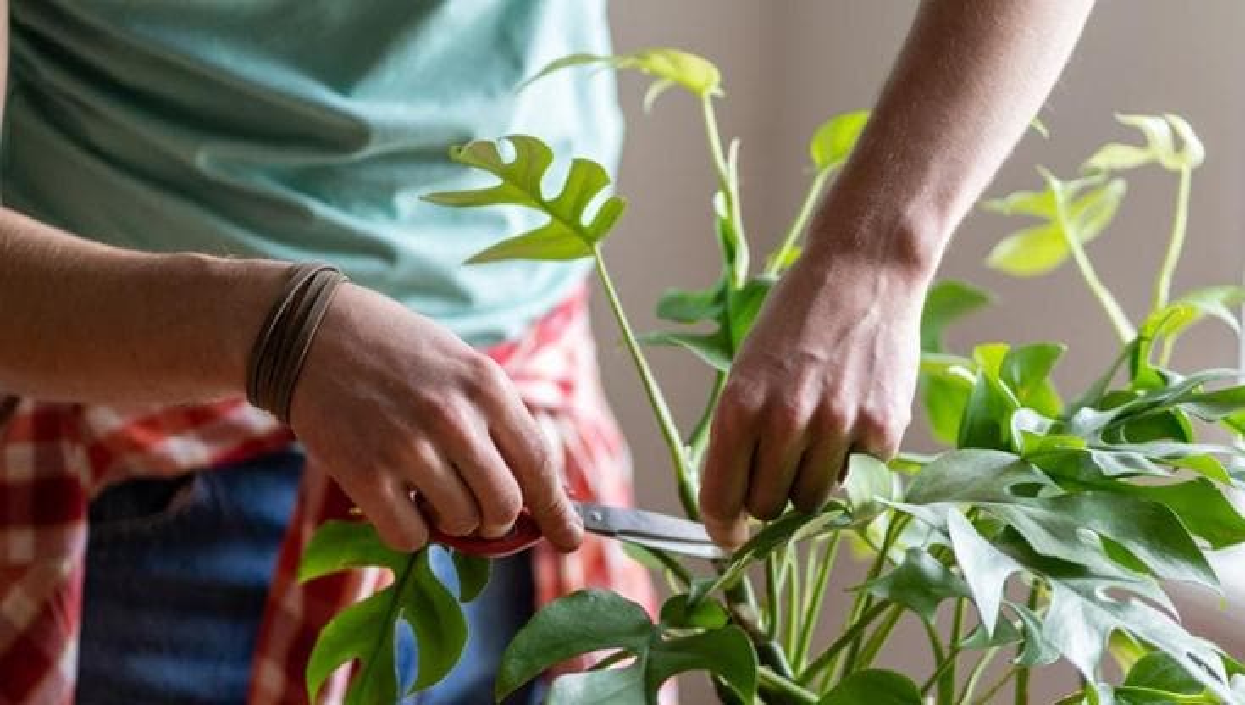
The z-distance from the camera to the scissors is 1.4 m.
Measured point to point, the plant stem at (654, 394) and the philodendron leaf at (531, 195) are 0.1 m apart.
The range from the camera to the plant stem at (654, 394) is 1.4 m.
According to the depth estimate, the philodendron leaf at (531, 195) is 1.4 m from the camera.
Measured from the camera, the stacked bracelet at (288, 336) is 1.3 m away.
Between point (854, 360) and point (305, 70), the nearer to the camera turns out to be point (854, 360).
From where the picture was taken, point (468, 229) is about 1.7 m away.
